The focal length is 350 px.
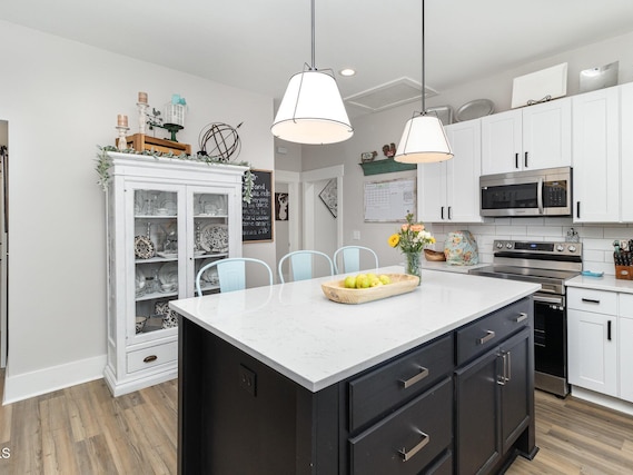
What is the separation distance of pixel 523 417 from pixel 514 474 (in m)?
0.28

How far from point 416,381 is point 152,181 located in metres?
2.50

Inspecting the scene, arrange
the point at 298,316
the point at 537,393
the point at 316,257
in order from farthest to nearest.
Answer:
1. the point at 316,257
2. the point at 537,393
3. the point at 298,316

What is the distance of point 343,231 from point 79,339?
320 cm

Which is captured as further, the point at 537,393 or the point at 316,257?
the point at 316,257

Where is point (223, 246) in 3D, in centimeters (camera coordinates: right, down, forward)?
(-87, 8, 329)

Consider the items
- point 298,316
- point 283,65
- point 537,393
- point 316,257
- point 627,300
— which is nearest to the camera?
point 298,316

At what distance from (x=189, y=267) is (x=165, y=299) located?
1.18ft

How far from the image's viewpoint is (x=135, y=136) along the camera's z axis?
2.84m

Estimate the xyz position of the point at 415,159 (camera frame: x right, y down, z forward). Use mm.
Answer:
(622, -487, 2160)

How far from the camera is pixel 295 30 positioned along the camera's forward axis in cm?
264

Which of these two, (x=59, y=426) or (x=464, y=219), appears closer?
(x=59, y=426)

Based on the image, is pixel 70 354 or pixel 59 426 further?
pixel 70 354

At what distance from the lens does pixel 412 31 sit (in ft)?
8.60

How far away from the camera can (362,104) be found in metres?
4.07

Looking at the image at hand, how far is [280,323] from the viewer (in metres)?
1.37

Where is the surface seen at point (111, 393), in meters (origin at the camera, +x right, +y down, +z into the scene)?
(-1.56, 1.19, 2.73)

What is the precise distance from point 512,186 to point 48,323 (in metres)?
3.98

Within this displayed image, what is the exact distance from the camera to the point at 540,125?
9.22 feet

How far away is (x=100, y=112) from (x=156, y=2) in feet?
3.70

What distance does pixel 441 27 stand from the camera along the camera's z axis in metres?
2.56

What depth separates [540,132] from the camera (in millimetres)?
2811

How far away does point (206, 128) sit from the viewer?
3588mm
